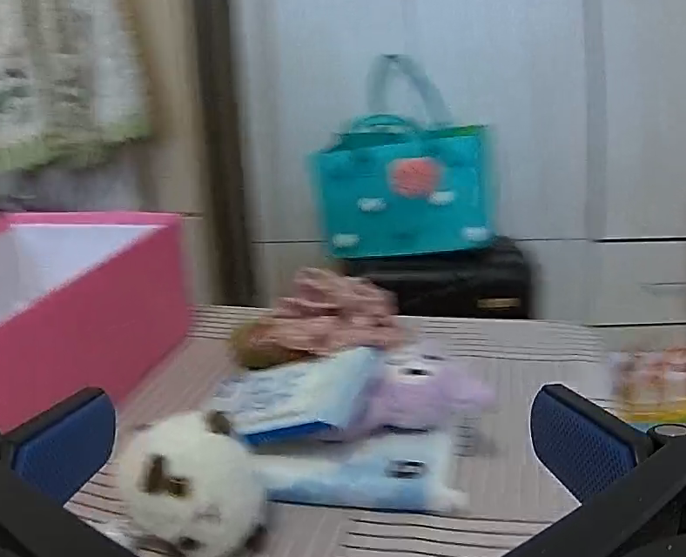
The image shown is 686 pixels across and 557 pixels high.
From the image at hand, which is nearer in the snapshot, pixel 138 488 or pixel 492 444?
pixel 138 488

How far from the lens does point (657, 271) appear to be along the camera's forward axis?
4.026 feet

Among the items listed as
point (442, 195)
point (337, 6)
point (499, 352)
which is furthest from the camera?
point (337, 6)

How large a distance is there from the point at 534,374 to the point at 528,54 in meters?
0.85

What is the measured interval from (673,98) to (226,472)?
115.8 centimetres

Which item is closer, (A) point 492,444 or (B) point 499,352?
(A) point 492,444

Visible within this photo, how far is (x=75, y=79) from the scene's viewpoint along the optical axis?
1210 millimetres

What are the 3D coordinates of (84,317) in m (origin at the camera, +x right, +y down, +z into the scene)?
(-0.171, 0.027, 0.408)

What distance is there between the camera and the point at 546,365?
485 mm

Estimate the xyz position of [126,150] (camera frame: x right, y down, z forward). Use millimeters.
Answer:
(-492, -290, 1404)

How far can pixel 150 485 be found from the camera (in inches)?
10.90

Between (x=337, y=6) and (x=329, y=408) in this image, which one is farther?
(x=337, y=6)

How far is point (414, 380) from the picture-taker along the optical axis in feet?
1.22

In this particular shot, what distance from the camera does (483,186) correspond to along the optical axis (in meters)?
1.07

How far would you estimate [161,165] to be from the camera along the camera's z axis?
146.1 centimetres

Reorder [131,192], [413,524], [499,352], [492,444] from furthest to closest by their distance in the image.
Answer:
[131,192] → [499,352] → [492,444] → [413,524]

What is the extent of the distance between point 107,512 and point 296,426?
0.12 metres

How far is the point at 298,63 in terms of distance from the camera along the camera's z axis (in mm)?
1222

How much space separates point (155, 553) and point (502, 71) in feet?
3.54

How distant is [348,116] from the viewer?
4.064 feet

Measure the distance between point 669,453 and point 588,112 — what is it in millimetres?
1200

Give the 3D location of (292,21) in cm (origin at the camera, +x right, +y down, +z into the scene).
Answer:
(-9.6, -50.1, 119.6)

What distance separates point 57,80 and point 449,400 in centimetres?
111.5
